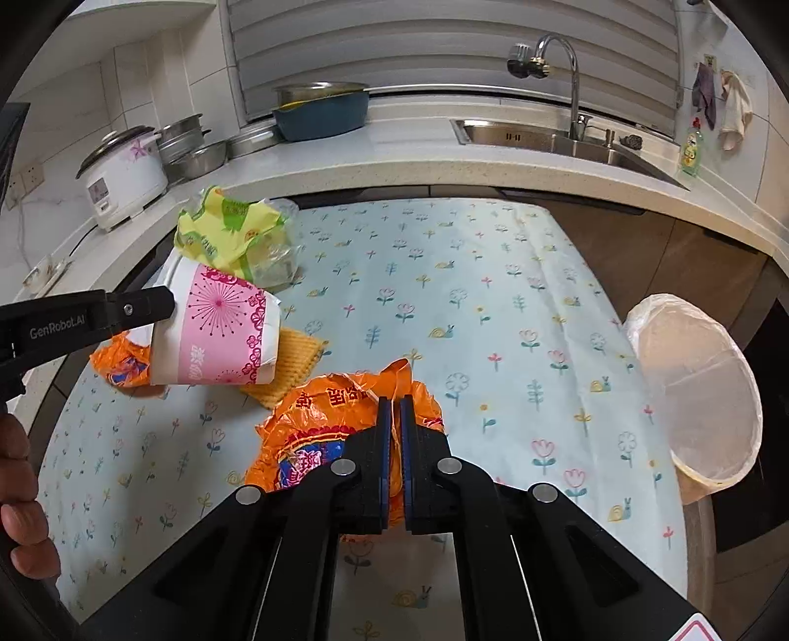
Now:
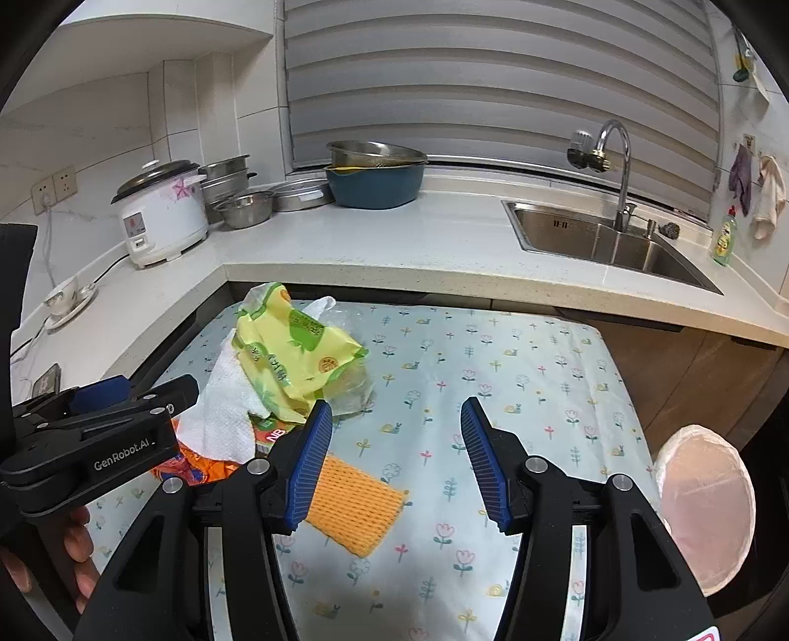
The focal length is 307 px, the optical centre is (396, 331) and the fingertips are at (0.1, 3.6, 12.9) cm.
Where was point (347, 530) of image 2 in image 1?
[262, 382]
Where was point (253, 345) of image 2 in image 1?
[189, 234]
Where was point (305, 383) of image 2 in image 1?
[231, 253]
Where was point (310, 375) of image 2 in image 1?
[236, 247]
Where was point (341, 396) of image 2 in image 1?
[266, 265]
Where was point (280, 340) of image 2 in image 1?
[215, 230]
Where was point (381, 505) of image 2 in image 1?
[299, 356]
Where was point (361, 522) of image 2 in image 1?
[276, 373]
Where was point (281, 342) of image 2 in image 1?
[216, 231]
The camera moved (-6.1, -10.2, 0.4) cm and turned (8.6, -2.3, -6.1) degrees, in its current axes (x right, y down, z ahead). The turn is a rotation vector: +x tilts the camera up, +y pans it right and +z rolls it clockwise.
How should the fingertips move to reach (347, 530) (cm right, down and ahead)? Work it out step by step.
Match in image 1: (262, 382)
Lens distortion: too large to triangulate
Depth ≈ 20.8 cm
Right of the camera ≈ -3.9 cm
Down from the camera ≈ 16.1 cm
Offset = (right, down, depth) − fingertips = (-3.9, 16.1, 20.8) − (0.1, 3.6, 12.9) = (-4.0, 12.5, 7.9) cm
Is that point where the fingertips would close? no
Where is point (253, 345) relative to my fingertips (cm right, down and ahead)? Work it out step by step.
Match in image 1: (189, 234)
Lens distortion: too large to triangulate
Depth ≈ 28.6 cm
Right of the camera ≈ -14.4 cm
Down from the camera ≈ 1.4 cm
Offset = (right, down, depth) − fingertips = (-14.4, 1.4, 28.6) − (0.1, 3.6, 12.9) = (-14.5, -2.2, 15.7) cm
Is that point where the fingertips would close? no
